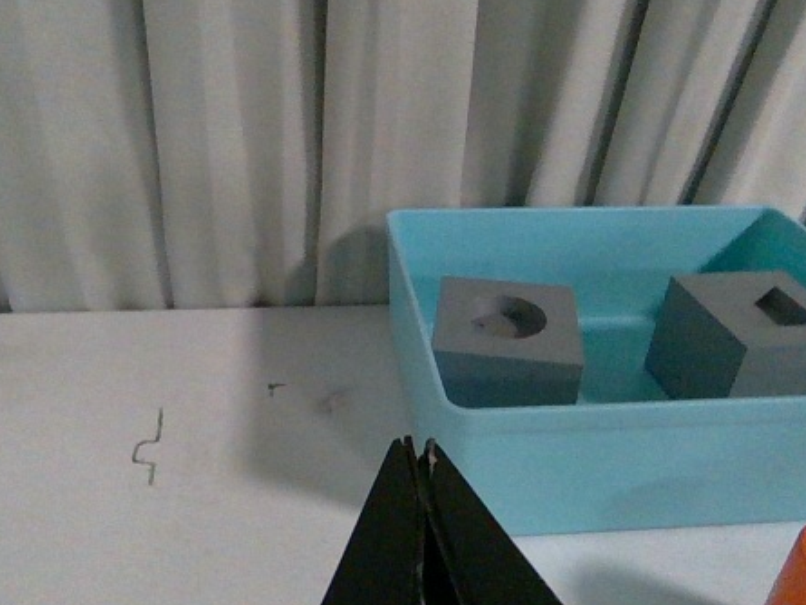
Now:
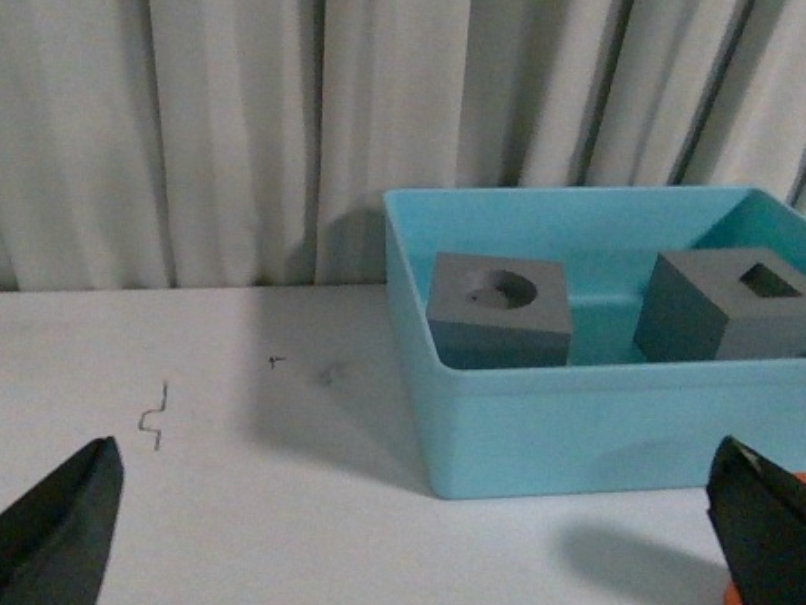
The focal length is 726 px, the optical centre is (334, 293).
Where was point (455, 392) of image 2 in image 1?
[463, 431]
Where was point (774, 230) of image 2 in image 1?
[789, 252]
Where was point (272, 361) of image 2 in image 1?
[271, 388]
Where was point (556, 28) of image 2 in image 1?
[566, 42]
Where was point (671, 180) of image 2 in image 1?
[682, 197]
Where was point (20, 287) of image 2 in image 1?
[12, 308]
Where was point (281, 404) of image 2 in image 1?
[280, 434]
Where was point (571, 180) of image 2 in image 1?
[580, 195]
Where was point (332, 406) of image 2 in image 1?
[333, 436]
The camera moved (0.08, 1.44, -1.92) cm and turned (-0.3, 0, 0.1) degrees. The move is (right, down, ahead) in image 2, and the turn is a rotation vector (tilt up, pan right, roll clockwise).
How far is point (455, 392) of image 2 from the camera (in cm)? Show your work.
In image 1: (463, 431)
Lens distortion: small
With the camera's turn undone = (463, 431) rotated by (0.3, 0, -0.1) degrees = (463, 427)
Shift in y = 427 - 392 = 35 px
Pixels from centre = 427 - 293 = 134 px
Depth = (focal length * move down - pixels from centre * move ahead) / shift = (726 * 1.44 - 134 * (-1.92)) / 35 = (1045.44 - (-257.28)) / 35 = 1302.72 / 35 = 37.2 cm
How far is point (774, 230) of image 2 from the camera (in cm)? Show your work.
In image 1: (789, 252)
Lens distortion: small
With the camera's turn undone = (789, 252) rotated by (0.3, 0, -0.1) degrees = (789, 247)
Shift in y = 247 - 230 = 17 px
Pixels from centre = 247 - 293 = -46 px
Depth = (focal length * move down - pixels from centre * move ahead) / shift = (726 * 1.44 - (-46) * (-1.92)) / 17 = (1045.44 - 88.32) / 17 = 957.12 / 17 = 56.3 cm
